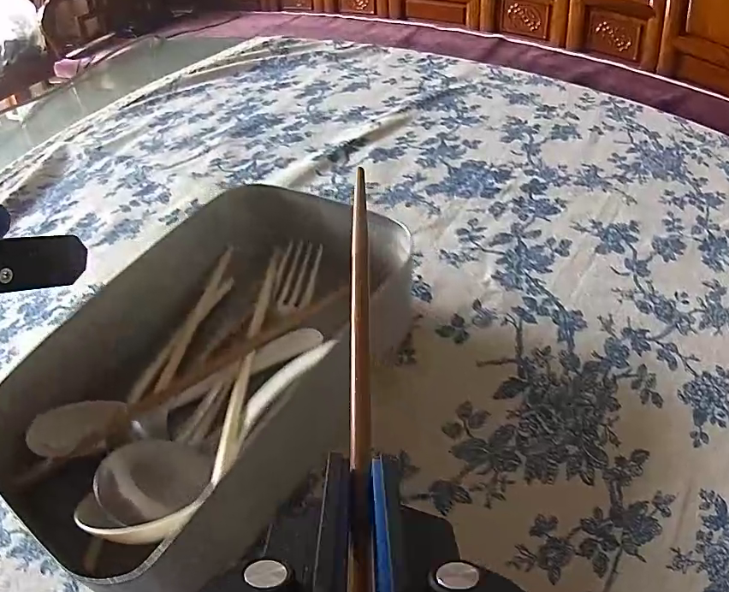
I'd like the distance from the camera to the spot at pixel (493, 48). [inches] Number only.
40
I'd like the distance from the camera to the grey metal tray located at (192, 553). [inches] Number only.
6
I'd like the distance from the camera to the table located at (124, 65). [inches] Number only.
30
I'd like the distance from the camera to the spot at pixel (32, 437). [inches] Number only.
8
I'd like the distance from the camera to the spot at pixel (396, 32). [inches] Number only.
45
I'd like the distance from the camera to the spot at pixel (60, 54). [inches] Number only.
55
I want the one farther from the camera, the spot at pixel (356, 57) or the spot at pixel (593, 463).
spot at pixel (356, 57)
